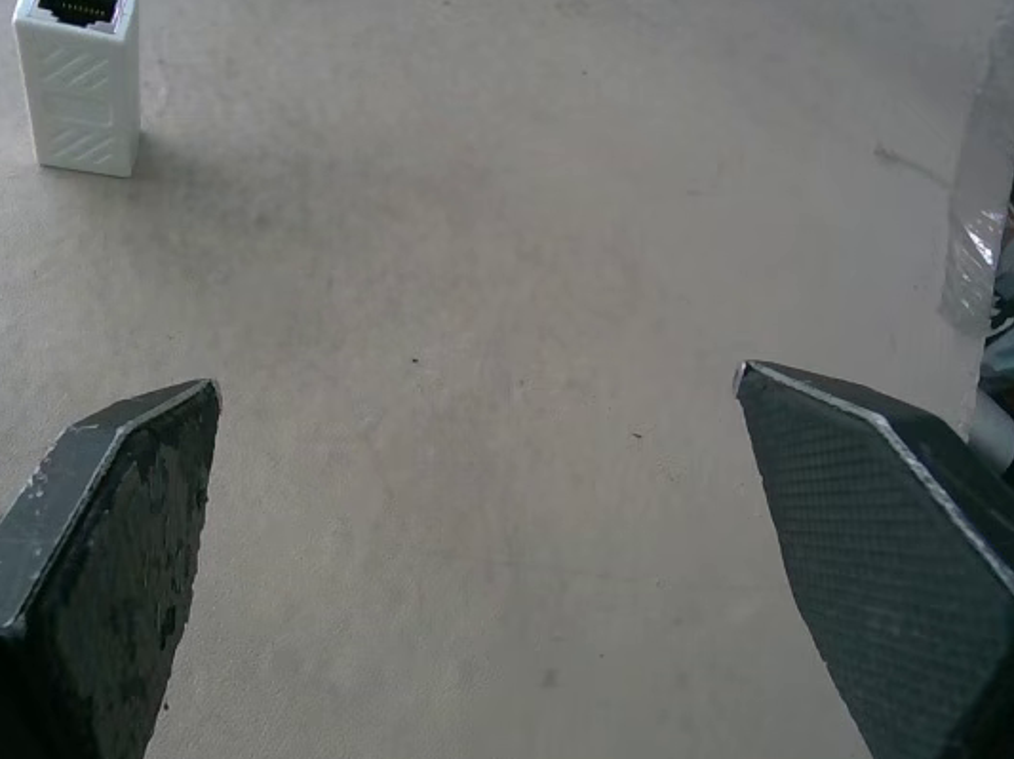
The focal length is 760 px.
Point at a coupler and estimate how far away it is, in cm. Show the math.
Location: (80, 73)
Edge pixels: (21, 74), (137, 72)
Size in the image = sqrt((137 - 21)^2 + (74 - 72)^2) = 116 px
Real size: about 2.2 cm
Distance from the camera = focal length * real size / size in the image = 760 * 2.2 / 116 = 14.4 cm
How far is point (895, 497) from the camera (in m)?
0.068
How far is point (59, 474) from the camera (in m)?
0.069
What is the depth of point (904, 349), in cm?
20.5
